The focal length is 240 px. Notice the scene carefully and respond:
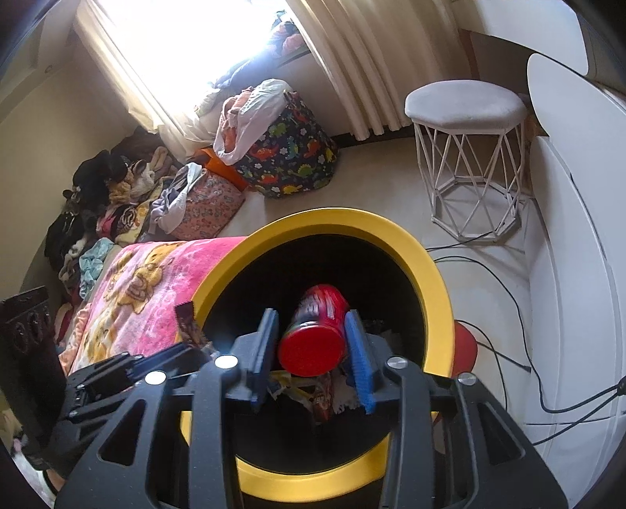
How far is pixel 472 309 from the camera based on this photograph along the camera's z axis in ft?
1.866

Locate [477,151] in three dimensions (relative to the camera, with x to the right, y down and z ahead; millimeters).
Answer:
(778, -494, 846)

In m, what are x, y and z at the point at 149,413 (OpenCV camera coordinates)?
(-0.048, 0.047, 0.048)

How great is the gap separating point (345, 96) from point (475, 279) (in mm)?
946

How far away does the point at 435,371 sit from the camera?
117 mm

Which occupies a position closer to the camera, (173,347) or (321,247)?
(173,347)

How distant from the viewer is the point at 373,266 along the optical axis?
0.232 metres

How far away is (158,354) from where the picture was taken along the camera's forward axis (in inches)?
5.43

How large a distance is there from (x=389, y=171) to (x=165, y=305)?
3.524 feet

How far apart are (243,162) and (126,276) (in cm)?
81.3

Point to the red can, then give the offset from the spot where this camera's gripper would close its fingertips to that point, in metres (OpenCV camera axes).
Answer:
(317,336), offset (0.001, 0.000, -0.022)

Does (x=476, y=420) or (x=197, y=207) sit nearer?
(x=476, y=420)

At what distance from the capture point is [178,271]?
383 millimetres

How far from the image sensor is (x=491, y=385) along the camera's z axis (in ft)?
1.380

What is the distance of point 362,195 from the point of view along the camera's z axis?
1063 millimetres

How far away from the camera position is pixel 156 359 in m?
0.133

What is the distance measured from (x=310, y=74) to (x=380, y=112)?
0.426 metres
